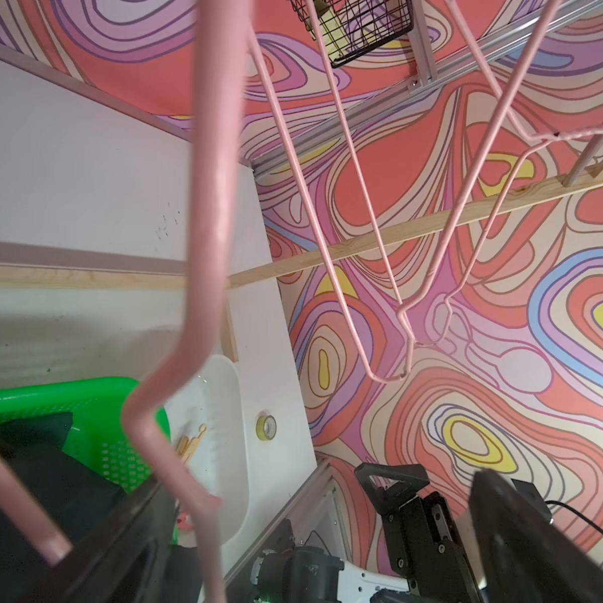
my fingertips and the perforated green plastic basket at (98, 444), less than 200 millimeters apart? no
